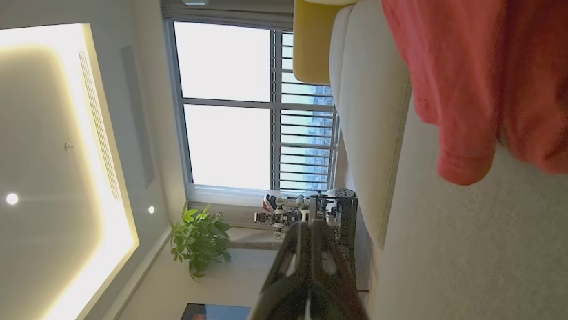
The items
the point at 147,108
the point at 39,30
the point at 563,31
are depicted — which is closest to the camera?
the point at 563,31

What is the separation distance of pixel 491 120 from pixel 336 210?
3195 mm

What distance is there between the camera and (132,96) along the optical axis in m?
3.814

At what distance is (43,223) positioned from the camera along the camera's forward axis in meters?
2.538

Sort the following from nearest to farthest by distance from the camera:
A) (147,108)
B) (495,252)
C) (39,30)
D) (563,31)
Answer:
(563,31), (495,252), (39,30), (147,108)

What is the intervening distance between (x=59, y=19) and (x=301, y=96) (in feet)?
7.832

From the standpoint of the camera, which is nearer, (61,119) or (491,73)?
(491,73)

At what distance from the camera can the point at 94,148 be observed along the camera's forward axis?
3.127 m

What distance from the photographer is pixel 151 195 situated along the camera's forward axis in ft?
13.820

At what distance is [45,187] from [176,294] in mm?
1626

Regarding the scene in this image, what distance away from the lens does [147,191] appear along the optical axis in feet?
13.483

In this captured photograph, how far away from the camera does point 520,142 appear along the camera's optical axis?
160mm

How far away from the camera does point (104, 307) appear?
317.1 centimetres

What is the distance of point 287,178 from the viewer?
4621 millimetres

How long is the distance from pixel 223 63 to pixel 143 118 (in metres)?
1.114

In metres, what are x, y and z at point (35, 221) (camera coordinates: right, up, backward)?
(-1.773, -0.438, -2.467)

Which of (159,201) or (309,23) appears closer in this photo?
(309,23)

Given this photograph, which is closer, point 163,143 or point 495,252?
point 495,252

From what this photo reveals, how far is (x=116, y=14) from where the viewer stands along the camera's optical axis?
3.485 meters

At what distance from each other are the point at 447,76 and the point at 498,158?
2.76 inches

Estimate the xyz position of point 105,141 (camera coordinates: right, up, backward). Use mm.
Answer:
(-1594, 155, -3180)

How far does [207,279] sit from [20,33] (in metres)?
2.635

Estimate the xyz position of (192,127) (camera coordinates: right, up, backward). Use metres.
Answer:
(-1.155, 0.403, -4.490)
